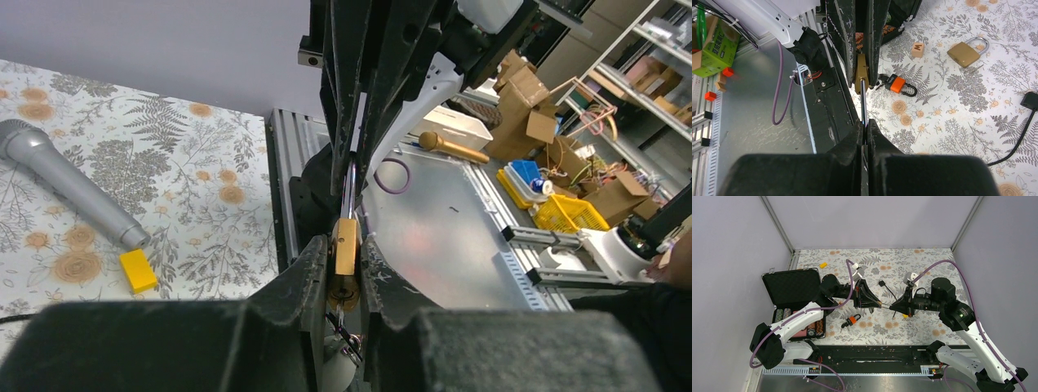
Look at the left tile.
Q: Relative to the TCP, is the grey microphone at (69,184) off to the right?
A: No.
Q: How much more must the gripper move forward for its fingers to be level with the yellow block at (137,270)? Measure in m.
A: Still 0.117 m.
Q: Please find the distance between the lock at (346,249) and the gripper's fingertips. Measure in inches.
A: 0.8 in away.
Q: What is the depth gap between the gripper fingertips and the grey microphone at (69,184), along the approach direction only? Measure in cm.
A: Roughly 20.7 cm.
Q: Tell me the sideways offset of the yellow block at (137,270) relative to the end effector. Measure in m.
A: Probably 0.244 m to the left.
